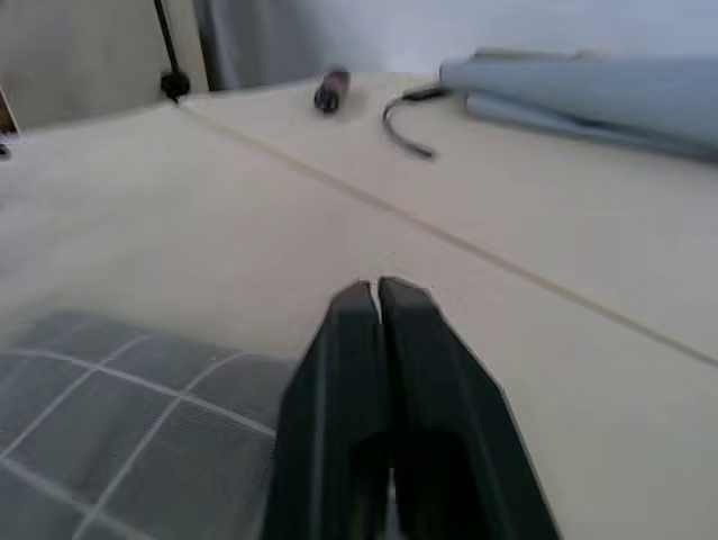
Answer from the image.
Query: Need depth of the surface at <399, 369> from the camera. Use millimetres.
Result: Somewhere near 65 mm.
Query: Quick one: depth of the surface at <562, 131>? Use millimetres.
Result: 458 mm from the camera.
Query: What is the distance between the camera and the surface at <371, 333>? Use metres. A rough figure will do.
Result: The surface at <371, 333> sits about 0.07 m away.
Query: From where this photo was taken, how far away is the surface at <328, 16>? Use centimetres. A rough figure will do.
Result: Close to 84 cm.
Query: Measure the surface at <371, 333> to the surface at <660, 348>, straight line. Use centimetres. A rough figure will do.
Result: I get 19 cm.
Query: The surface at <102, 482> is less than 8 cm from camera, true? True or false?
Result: false
